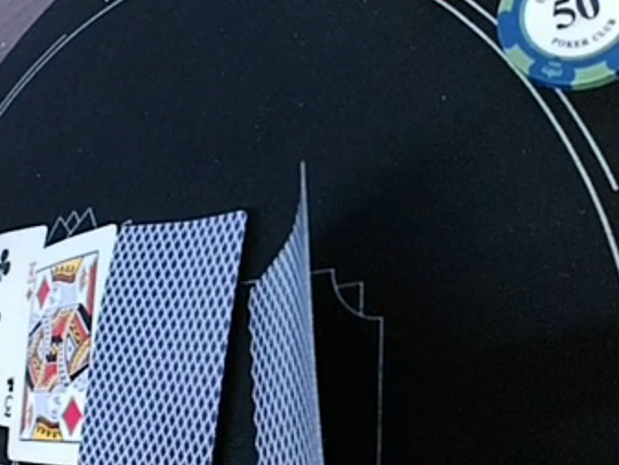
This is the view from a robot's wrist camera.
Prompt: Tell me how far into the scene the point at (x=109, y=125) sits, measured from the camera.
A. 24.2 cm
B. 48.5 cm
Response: A.

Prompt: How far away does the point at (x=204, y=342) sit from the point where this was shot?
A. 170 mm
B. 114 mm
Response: A.

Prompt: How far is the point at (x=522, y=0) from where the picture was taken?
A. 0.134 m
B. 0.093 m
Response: A.

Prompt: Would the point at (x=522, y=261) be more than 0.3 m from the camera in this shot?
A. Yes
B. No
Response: B.

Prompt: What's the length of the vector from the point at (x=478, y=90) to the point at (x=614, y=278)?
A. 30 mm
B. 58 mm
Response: B.

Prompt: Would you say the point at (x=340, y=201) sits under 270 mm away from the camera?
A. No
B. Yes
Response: B.

